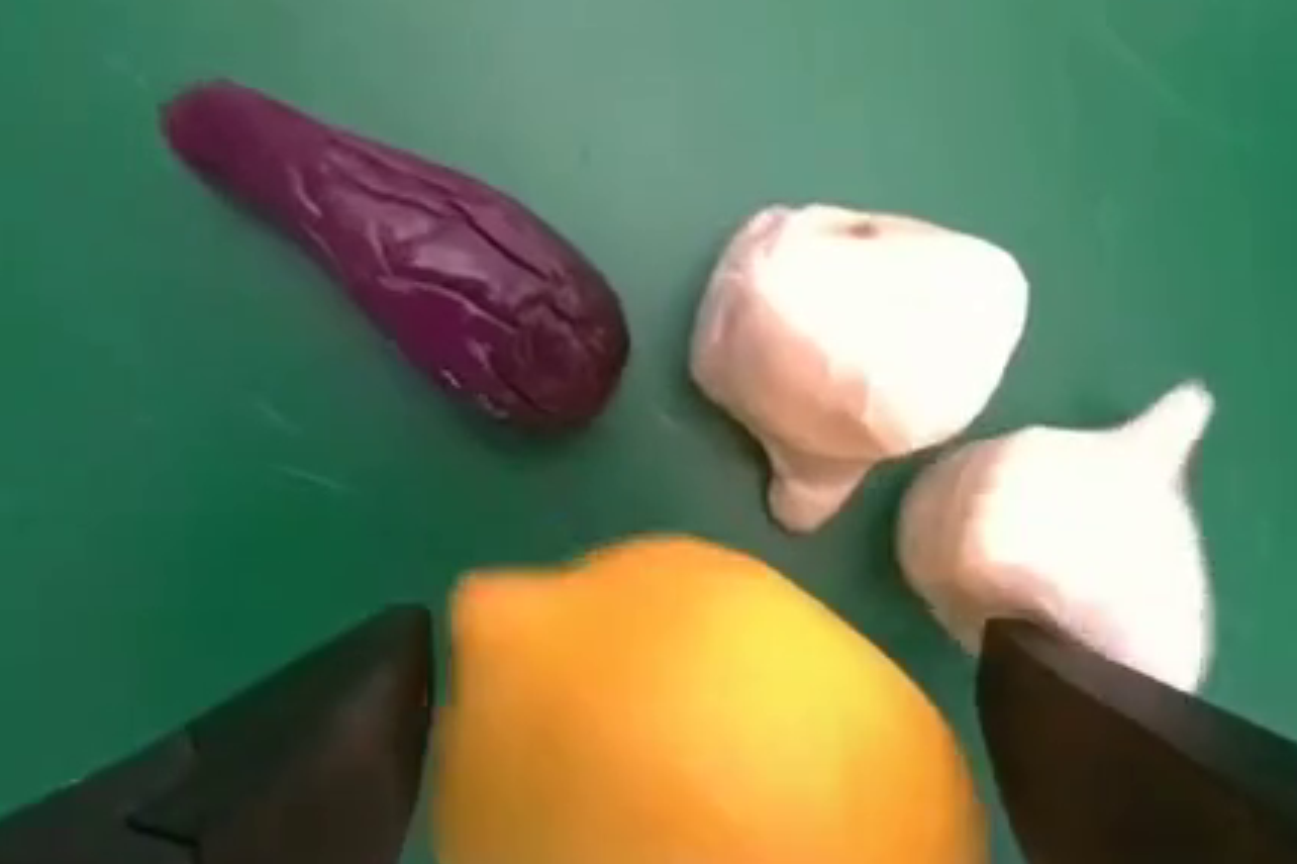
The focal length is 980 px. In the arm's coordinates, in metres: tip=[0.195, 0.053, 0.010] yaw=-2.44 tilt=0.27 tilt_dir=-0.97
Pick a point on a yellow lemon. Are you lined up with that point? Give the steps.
Yellow lemon: pixel (713, 820)
Spot straight below the gripper: (717, 647)
Offset right in the image ~ -0.003 m
Offset up in the image ~ -0.008 m
Image right, in the arm's axes = (cos(yaw), sin(yaw)) = (cos(-2.44), sin(-2.44)) = (-0.764, -0.645)
Image up, in the arm's axes = (-sin(yaw), cos(yaw)) = (0.645, -0.764)
Move = offset right * image right + offset up * image up = -0.003 * (-0.764, -0.645) + (-0.008) * (0.645, -0.764) = (-0.003, 0.008) m
New position = tip + move = (0.195, 0.053) + (-0.003, 0.008) = (0.192, 0.061) m
Distance to move = sqrt((-0.003)**2 + 0.008**2) = 0.009 m
Lined up (within 0.02 m)? 0.009 < 0.02, so yes
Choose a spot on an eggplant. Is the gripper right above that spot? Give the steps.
Eggplant: pixel (489, 298)
Spot straight below the gripper: (717, 647)
Offset right in the image ~ -0.025 m
Offset up in the image ~ 0.038 m
Image right, in the arm's axes = (cos(yaw), sin(yaw)) = (cos(-2.44), sin(-2.44)) = (-0.764, -0.645)
Image up, in the arm's axes = (-sin(yaw), cos(yaw)) = (0.645, -0.764)
Move = offset right * image right + offset up * image up = -0.025 * (-0.764, -0.645) + 0.038 * (0.645, -0.764) = (0.044, -0.013) m
New position = tip + move = (0.195, 0.053) + (0.044, -0.013) = (0.239, 0.040) m
Distance to move = sqrt(0.044**2 + (-0.013)**2) = 0.046 m
Lined up (within 0.02 m)? 0.046 >= 0.02, so no
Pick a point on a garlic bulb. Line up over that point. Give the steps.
Garlic bulb: pixel (859, 322)
Spot straight below the gripper: (717, 647)
Offset right in the image ~ 0.014 m
Offset up in the image ~ 0.035 m
Image right, in the arm's axes = (cos(yaw), sin(yaw)) = (cos(-2.44), sin(-2.44)) = (-0.764, -0.645)
Image up, in the arm's axes = (-sin(yaw), cos(yaw)) = (0.645, -0.764)
Move = offset right * image right + offset up * image up = 0.014 * (-0.764, -0.645) + 0.035 * (0.645, -0.764) = (0.012, -0.036) m
New position = tip + move = (0.195, 0.053) + (0.012, -0.036) = (0.207, 0.017) m
Distance to move = sqrt(0.012**2 + (-0.036)**2) = 0.038 m
Lined up before moving (within 0.02 m)? 0.038 >= 0.02, so no
